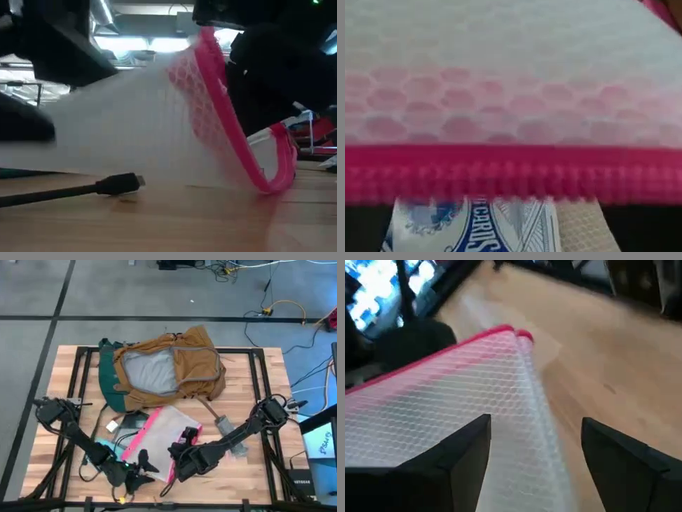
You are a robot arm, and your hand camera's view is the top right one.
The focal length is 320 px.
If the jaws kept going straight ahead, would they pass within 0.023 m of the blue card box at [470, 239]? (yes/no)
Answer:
No.
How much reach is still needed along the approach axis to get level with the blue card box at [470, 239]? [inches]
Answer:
0.8
